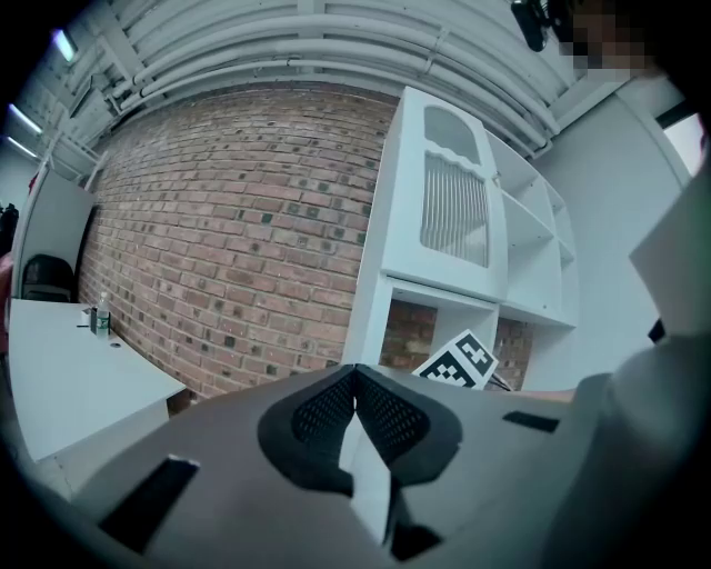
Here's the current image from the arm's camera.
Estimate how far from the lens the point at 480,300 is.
30.6cm

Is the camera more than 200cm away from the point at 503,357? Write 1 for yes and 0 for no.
0

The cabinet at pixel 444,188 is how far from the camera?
31.0cm

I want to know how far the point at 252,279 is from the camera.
53.7cm

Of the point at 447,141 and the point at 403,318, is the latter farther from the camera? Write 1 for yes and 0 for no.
1

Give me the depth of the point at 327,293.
56.8cm

